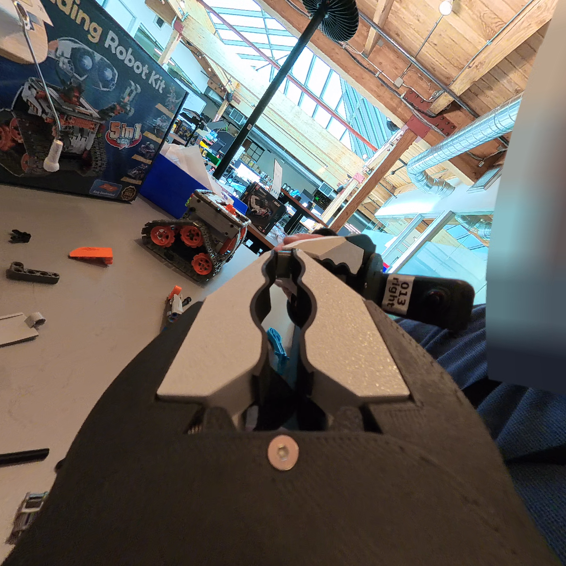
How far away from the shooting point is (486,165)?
359.7 cm

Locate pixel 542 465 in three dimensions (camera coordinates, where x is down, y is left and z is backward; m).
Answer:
(0.138, -0.197, -0.192)

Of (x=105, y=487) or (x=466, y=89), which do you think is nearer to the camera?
(x=105, y=487)

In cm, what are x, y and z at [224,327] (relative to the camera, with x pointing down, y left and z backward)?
(1.5, 2.0, -8.4)

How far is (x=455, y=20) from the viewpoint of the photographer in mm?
2552

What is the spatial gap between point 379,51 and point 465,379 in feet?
15.291

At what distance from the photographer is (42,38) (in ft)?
0.645

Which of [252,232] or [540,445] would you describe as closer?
[540,445]

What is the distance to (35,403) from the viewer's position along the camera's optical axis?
0.158m

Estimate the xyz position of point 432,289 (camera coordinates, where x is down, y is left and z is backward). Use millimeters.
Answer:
(6, -138, -231)

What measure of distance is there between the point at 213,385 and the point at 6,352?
0.196 meters

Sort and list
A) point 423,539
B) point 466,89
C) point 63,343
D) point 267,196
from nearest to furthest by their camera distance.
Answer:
point 423,539 < point 63,343 < point 267,196 < point 466,89

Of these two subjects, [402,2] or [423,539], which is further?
[402,2]

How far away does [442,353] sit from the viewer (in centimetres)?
32.2

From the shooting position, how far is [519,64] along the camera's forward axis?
8.078ft

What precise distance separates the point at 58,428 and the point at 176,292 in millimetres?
177

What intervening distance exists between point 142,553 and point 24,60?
29.8 centimetres

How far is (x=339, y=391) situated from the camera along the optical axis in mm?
66

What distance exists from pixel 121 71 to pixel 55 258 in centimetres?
25.8

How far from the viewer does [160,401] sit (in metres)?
0.063

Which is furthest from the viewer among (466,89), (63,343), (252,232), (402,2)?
(466,89)

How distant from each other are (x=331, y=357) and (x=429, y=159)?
4341mm

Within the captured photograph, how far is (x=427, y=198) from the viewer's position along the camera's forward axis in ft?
14.873
